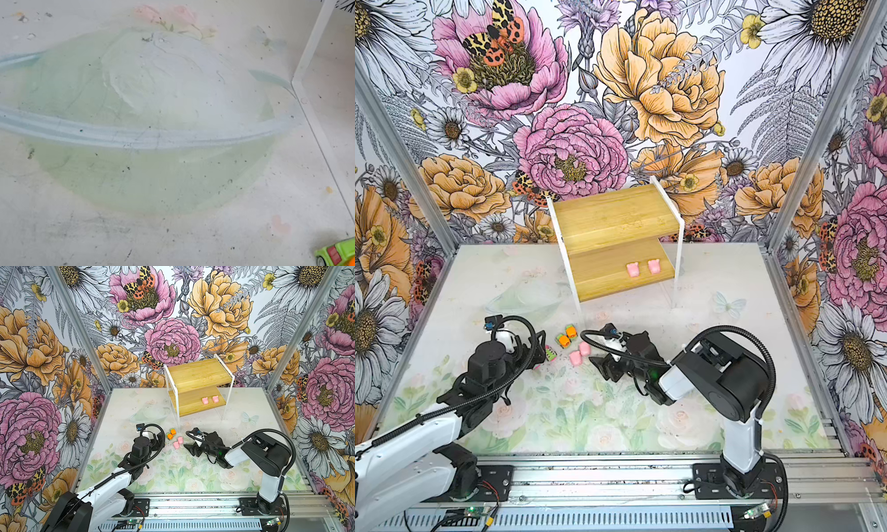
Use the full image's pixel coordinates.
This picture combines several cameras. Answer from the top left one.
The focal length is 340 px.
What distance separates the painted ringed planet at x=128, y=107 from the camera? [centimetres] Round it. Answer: 29 centimetres
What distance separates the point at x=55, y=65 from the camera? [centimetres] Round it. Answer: 31 centimetres
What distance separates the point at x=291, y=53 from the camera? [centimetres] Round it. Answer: 38 centimetres
